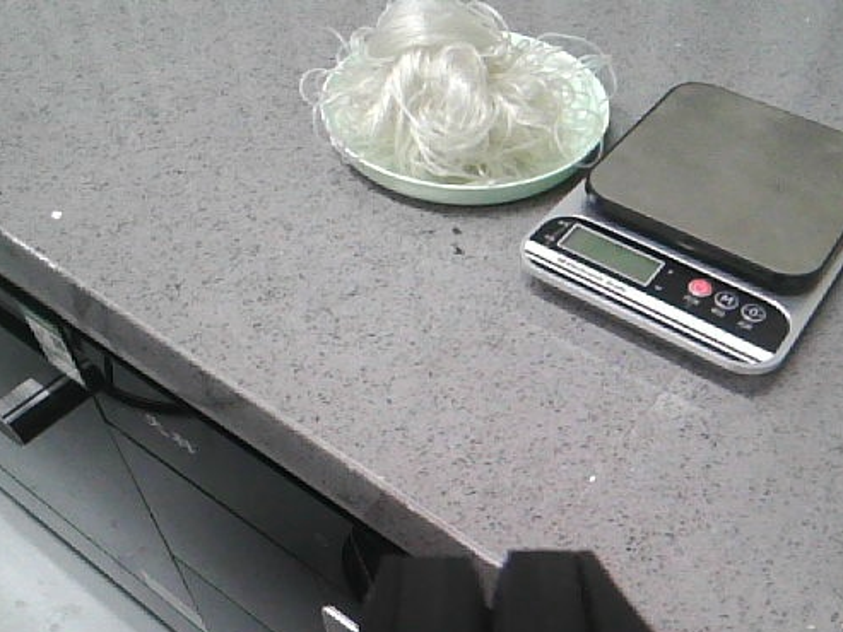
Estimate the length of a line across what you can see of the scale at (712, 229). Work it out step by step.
Real size ≈ 14.1 cm
Opposite edges: (601, 161), (837, 275)
Size in pixels = √((837 − 601)² + (275 − 161)²) = 262 px
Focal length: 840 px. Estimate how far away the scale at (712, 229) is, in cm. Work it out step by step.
Depth = focal length × real size ÷ size in pixels = 840 × 14.1 ÷ 262 = 45.2 cm
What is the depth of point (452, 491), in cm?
37.6
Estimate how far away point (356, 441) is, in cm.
39.1
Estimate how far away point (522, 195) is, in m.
0.498
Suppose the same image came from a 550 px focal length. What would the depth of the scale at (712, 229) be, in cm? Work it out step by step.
Depth = focal length × real size ÷ size in pixels = 550 × 14.1 ÷ 262 = 29.6 cm
